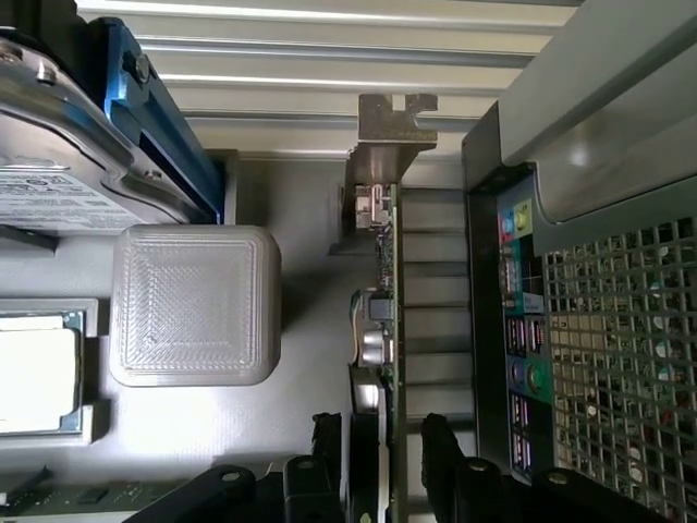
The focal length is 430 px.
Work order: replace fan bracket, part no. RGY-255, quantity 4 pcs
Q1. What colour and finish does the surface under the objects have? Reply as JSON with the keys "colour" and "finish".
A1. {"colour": "grey", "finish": "smooth and slightly shiny"}

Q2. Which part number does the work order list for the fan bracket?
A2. The part number listed is RGY-255.

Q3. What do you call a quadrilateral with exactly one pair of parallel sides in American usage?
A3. It is called a trapezoid.

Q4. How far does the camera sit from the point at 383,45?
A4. 0.238 meters

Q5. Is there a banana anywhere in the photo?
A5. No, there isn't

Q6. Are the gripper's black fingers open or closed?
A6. Open

